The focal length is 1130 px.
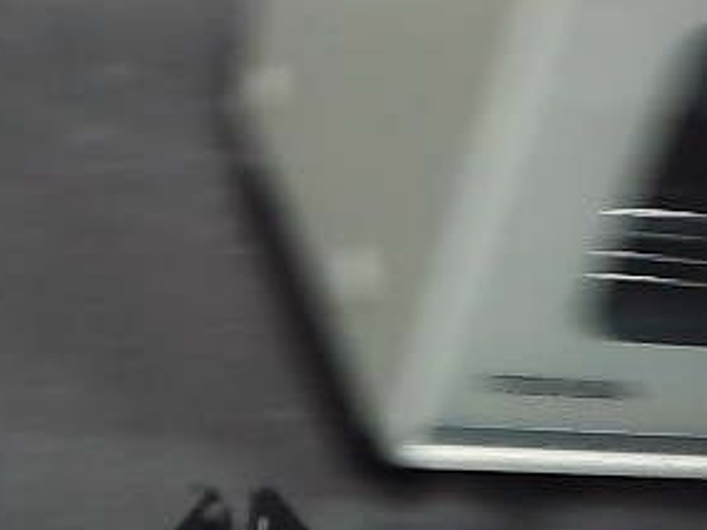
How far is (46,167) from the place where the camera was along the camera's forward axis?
439 millimetres

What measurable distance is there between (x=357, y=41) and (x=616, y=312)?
0.102 meters

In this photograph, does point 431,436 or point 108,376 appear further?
point 108,376

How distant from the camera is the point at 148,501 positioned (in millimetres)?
301

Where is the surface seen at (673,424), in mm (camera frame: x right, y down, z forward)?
(86, 43, 319)

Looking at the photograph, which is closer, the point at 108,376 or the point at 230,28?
the point at 108,376

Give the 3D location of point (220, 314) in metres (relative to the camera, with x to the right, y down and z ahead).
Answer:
(-0.045, 0.017, 0.384)

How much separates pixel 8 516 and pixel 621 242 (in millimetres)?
167

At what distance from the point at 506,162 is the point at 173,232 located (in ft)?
0.641

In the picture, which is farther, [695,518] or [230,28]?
[230,28]

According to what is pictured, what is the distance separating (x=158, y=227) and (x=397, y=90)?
161 millimetres

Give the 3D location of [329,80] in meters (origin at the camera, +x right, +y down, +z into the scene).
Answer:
(-0.007, -0.055, 0.337)

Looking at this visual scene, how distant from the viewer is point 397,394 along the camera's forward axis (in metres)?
0.287

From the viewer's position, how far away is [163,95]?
0.522 m

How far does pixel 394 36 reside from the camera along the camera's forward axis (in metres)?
0.291

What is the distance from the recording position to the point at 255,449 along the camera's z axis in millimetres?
330

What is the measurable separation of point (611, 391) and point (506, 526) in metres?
0.054

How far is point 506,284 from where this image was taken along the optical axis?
0.274m

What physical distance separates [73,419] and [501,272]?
0.133 meters

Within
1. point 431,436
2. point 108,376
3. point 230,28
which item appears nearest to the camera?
point 431,436

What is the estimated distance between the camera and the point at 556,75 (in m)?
0.244

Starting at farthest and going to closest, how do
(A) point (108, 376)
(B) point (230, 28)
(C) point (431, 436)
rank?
(B) point (230, 28) > (A) point (108, 376) > (C) point (431, 436)

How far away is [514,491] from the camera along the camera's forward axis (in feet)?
1.126
